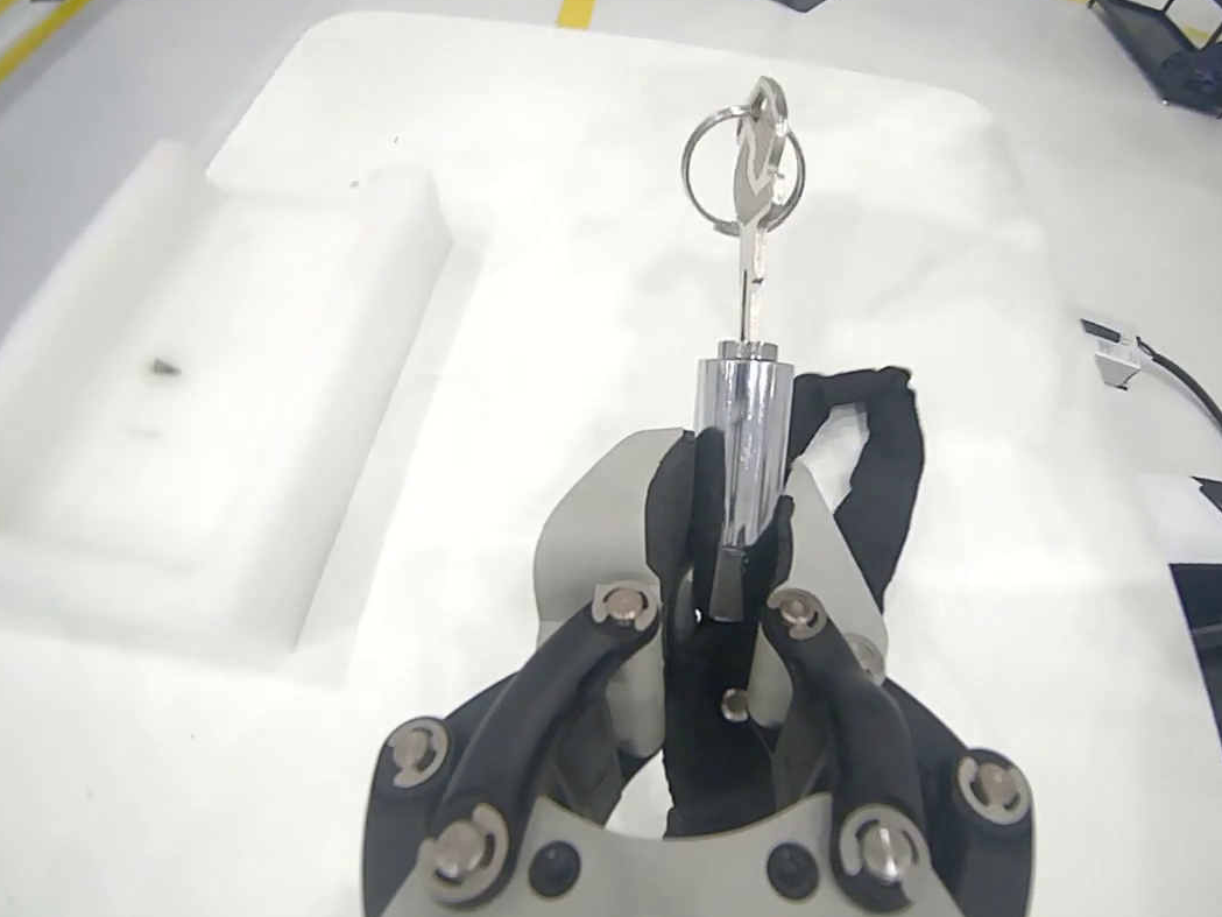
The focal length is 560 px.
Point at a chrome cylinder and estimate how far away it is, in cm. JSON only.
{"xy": [746, 388], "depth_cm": 11.1}
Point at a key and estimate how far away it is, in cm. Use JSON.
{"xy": [762, 132], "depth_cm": 12.4}
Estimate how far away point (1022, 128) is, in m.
1.698
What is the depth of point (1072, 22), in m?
2.146
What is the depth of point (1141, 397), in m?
1.213
